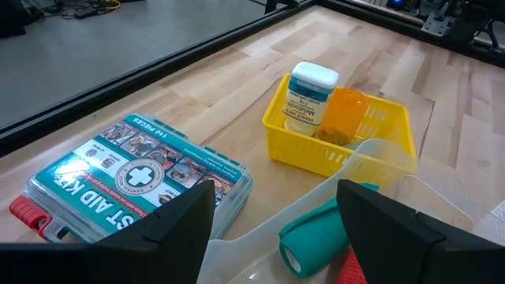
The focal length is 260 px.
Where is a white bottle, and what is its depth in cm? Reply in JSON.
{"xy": [314, 79], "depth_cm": 26.3}
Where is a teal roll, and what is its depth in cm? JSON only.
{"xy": [314, 241], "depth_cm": 19.8}
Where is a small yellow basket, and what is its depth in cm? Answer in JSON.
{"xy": [295, 149], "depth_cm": 26.2}
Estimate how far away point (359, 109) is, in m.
0.291
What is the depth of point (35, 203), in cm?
18.8
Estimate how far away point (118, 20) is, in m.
2.351
